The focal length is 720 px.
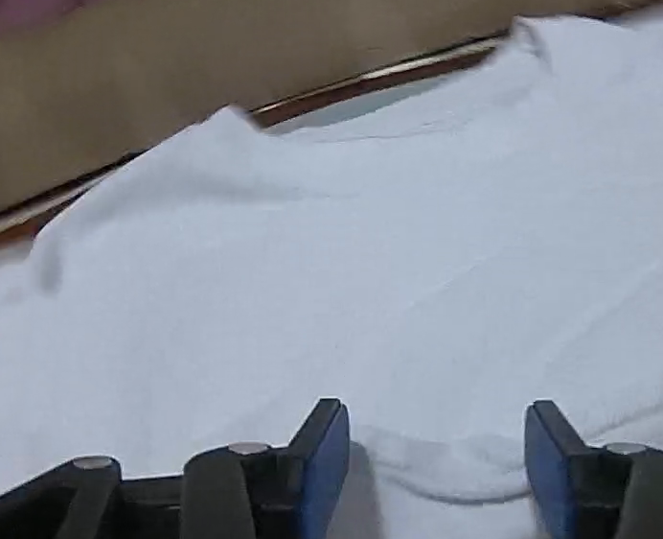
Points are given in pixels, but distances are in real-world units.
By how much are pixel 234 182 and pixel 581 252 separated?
141 millimetres

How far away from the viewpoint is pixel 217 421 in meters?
0.21

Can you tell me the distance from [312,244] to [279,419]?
8.1 centimetres

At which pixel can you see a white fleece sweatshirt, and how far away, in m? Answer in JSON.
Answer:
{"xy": [469, 214], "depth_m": 0.264}

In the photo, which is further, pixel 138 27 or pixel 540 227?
pixel 138 27

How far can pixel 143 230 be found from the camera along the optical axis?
0.919ft

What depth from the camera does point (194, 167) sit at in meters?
0.29

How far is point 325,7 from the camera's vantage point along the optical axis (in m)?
0.33

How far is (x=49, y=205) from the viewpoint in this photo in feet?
1.09

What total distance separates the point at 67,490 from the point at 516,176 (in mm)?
226

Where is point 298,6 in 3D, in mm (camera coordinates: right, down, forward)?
(-18, -124, 328)

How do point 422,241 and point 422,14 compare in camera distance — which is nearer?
point 422,241

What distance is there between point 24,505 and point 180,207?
8.31 inches

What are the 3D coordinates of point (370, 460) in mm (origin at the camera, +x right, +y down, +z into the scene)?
(9, 48, 177)

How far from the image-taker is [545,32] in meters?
0.35

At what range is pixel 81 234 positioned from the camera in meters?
0.28

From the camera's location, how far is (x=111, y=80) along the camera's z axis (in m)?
0.31

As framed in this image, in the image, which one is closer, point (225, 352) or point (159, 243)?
point (225, 352)
